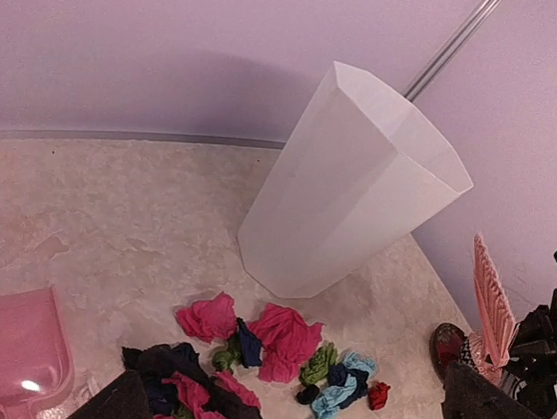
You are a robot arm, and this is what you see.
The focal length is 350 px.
Input: Does pixel <159, 42> appear deeper in the image than pixel <373, 213>? Write 1 for yes and 0 for no.
Output: 1
Input: What depth would a depth sensor at the camera report for pixel <277, 65>? I need it in cm. No need to be exact.
Output: 62
Input: How far does the camera sit from pixel <92, 387>? I need it in cm. No need to be exact.
Output: 29
Input: If I'm looking through this camera, how far away is pixel <452, 169>? I need it in cm. No need to be exact.
Output: 42
Input: Please report the distance between the lens and pixel <94, 219>. I need it in cm. No need to be exact.
Output: 42
Input: distance from camera to pixel <26, 99>? I need it in cm. No need to be exact.
Output: 41
